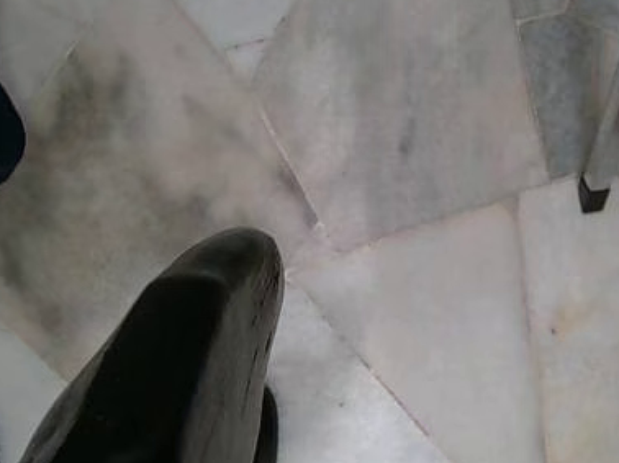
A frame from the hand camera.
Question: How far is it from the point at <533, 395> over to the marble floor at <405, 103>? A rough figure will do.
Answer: 306 mm

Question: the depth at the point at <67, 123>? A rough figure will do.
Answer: 670 mm

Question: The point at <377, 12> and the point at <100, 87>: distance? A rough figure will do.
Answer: 283 mm

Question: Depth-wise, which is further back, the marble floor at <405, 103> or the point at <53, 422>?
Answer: The marble floor at <405, 103>

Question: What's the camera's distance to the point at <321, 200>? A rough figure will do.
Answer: 647 mm

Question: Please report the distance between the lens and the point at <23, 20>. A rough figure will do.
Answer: 686 mm

